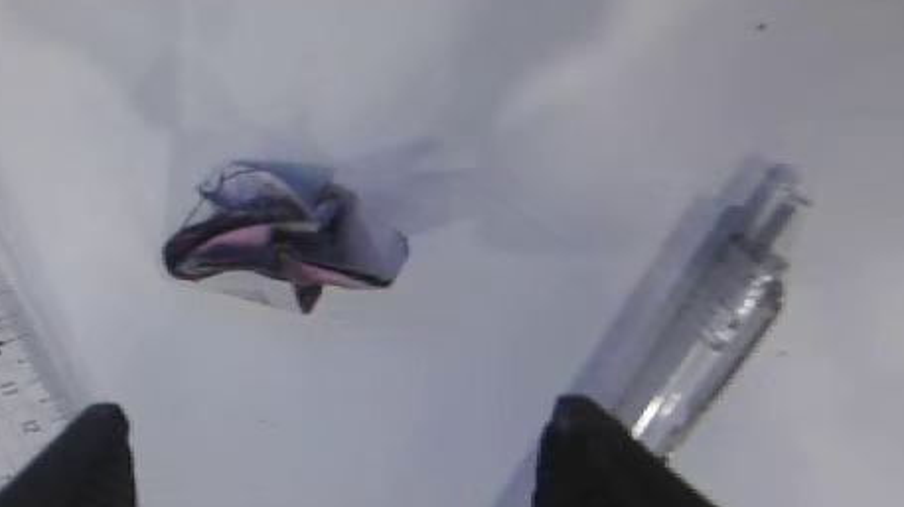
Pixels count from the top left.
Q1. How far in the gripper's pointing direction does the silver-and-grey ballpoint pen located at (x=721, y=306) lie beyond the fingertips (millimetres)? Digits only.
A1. 52

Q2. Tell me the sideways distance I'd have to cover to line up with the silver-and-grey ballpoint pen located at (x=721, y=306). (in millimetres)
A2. right 72

